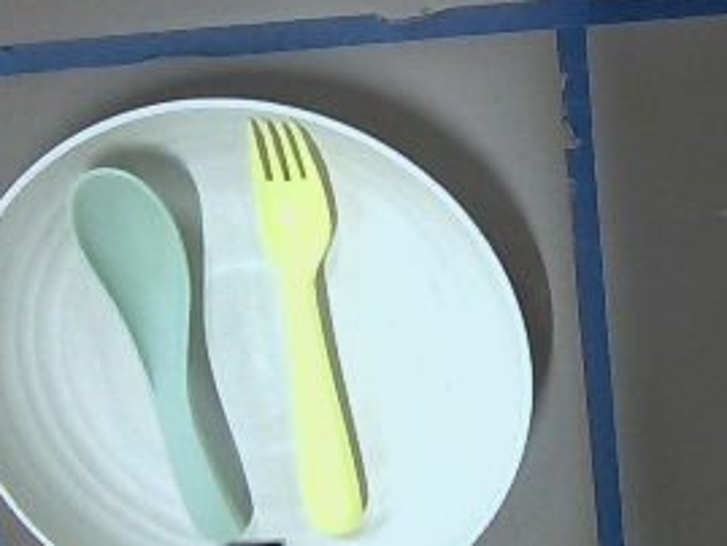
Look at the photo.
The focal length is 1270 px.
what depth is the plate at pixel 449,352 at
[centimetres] 45
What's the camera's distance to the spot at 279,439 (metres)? 0.48
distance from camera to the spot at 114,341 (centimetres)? 48
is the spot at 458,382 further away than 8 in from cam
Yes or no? Yes.
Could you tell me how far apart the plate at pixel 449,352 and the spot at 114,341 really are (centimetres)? 12
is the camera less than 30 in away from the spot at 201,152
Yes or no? Yes.
